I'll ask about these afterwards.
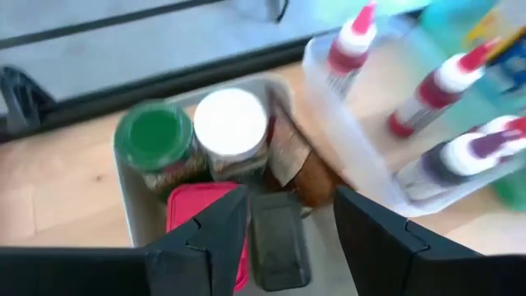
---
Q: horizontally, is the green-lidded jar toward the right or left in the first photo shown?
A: left
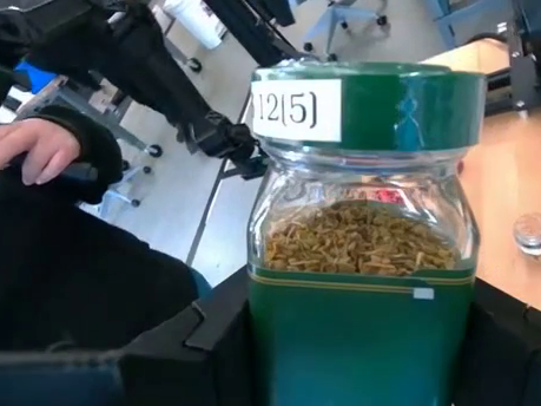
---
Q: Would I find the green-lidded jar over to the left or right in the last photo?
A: right
